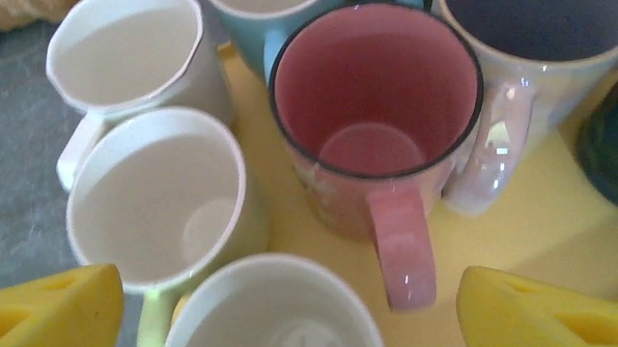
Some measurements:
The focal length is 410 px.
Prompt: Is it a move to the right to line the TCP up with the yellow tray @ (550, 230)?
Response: yes

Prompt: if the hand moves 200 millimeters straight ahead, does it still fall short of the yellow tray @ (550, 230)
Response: no

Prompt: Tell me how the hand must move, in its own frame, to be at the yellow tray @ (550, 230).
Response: right: 153 millimeters, then down: 83 millimeters, then forward: 120 millimeters

